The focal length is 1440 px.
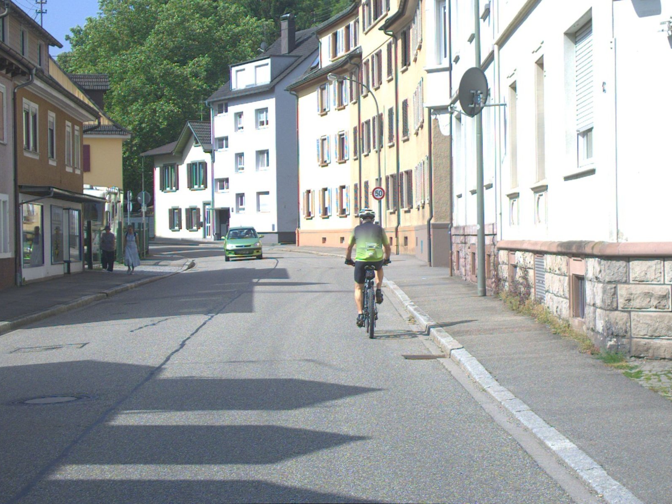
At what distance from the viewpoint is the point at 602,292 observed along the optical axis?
51.9 feet

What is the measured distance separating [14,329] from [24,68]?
42.0ft

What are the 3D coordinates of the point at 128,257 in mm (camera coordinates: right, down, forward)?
(-7007, 187, 48540)

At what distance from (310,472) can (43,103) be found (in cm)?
3068

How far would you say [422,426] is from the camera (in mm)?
11133

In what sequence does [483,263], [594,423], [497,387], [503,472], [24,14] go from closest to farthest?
1. [503,472]
2. [594,423]
3. [497,387]
4. [483,263]
5. [24,14]

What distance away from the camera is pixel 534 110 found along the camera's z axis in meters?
22.7

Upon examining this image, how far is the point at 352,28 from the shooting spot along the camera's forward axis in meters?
77.9

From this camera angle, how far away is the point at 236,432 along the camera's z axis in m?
10.8

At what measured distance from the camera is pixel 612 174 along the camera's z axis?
1543 cm

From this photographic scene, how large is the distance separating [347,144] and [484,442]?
67519 mm

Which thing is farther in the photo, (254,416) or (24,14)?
(24,14)

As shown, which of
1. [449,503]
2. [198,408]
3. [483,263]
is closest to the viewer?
[449,503]

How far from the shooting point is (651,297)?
1462cm

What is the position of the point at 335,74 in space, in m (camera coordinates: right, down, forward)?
(-0.04, -9.63, 78.37)

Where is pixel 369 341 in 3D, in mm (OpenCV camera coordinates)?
(447, 1182, 19229)

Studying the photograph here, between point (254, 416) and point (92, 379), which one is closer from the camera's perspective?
point (254, 416)

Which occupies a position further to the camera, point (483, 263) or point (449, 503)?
point (483, 263)

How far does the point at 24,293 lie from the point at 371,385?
19226 mm

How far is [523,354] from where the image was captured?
51.8ft

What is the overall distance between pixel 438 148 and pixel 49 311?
24934 mm

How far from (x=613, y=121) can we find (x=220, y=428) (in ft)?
21.2

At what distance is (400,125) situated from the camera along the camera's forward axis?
6318 centimetres
